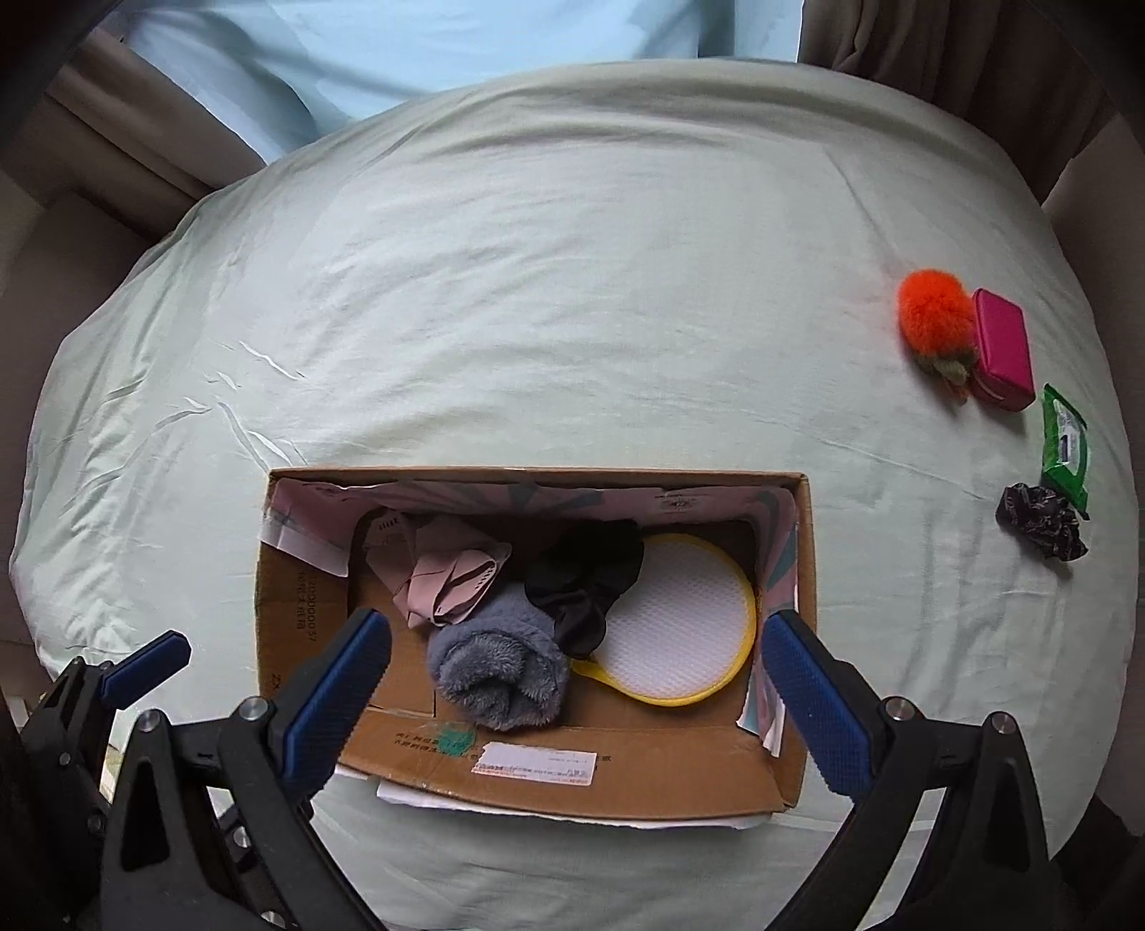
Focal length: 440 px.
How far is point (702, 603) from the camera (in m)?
0.247
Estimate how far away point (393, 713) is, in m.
0.269
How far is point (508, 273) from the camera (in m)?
0.339
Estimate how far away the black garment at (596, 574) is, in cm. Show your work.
Actual size ~ 6.9 cm
Edge pixels: (551, 617), (640, 535)
Size in pixels = sqrt((640 - 551)**2 + (617 - 535)**2) = 121 px
Distance from the camera = focal length * actual size / size in pixels = 440 * 6.9 / 121 = 25.1 cm
